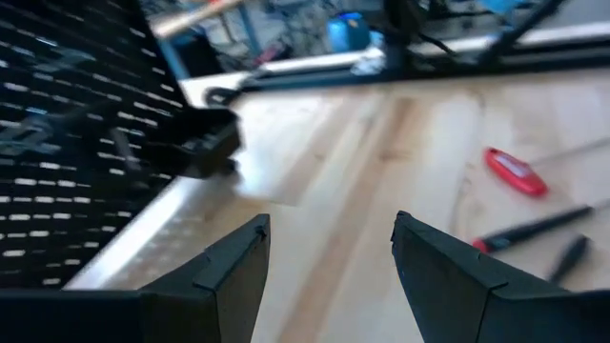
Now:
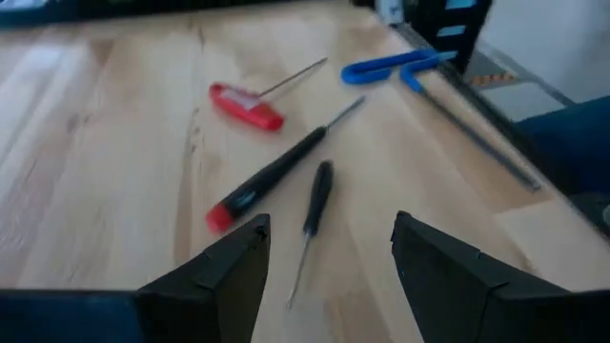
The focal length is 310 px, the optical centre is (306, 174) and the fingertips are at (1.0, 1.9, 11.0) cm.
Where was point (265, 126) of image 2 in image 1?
[529, 191]
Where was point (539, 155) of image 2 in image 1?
out of view
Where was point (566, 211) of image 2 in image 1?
out of view
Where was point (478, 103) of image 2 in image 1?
out of view
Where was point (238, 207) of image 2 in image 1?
[494, 245]
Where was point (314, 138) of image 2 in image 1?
[576, 213]
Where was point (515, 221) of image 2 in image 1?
out of view
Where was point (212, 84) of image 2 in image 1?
[486, 147]
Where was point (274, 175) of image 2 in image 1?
[527, 232]
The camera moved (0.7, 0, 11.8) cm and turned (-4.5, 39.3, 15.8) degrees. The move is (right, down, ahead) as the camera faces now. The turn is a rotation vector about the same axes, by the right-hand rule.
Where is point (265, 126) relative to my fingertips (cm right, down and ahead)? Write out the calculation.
Same point in image 1: (529, 191)
Lens distortion: small, but there's too little parallax to triangulate reliably
Depth ≈ 23.3 cm
Right of the camera = (x − centre x) × depth / focal length = (265 − 306) × 23.3 / 310 = -3.1 cm
Down from the camera = (y − centre y) × depth / focal length = (126 − 174) × 23.3 / 310 = -3.6 cm
From the fingertips = (right, down, depth) − fingertips = (-3.1, -3.6, 23.3) − (1.0, 1.9, 11.0) = (-4.1, -5.5, 12.3) cm
Between the fingers? no
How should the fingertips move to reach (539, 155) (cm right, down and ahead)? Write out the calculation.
Same point in image 1: out of view, so can't triangulate
Depth ≈ 22.0 cm
Right of the camera ≈ 16.8 cm
Down from the camera ≈ -1.3 cm
From the fingertips = (right, down, depth) − fingertips = (16.8, -1.3, 22.0) − (1.0, 1.9, 11.0) = (15.8, -3.2, 11.0) cm
Between the fingers? no
